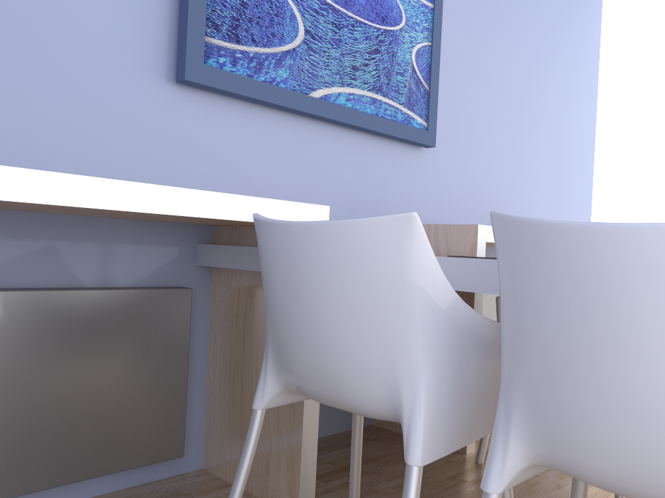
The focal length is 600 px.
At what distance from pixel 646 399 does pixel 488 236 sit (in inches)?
61.2

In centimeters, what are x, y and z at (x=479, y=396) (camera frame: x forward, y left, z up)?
(114, -28, -28)

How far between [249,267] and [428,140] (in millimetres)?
1230

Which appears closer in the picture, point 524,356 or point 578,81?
point 524,356

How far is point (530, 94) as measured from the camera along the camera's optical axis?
3.39 metres

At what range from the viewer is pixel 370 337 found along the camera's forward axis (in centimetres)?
105

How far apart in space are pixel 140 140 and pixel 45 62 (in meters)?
0.31

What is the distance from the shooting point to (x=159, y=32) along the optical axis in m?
1.77

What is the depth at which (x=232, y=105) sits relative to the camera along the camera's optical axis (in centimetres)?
196

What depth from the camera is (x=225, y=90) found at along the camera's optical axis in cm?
186

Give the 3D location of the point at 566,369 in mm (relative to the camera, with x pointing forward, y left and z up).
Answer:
(793, -309, -159)

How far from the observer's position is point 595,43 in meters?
4.00

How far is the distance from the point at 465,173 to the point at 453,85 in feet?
1.39

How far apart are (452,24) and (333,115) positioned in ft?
3.35

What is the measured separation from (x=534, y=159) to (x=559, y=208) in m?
0.44

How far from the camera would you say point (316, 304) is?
3.63 ft

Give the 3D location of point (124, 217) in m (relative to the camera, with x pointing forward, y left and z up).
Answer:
(1.57, 0.54, 0.08)

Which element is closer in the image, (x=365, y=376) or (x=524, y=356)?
(x=524, y=356)

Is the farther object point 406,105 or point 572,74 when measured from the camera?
point 572,74

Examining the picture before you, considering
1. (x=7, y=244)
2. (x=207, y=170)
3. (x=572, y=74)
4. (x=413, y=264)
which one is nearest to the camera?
(x=413, y=264)

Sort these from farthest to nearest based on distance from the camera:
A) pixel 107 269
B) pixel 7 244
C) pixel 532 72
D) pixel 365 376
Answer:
pixel 532 72 → pixel 107 269 → pixel 7 244 → pixel 365 376

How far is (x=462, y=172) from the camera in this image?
9.62ft

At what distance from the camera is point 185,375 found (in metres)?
1.78
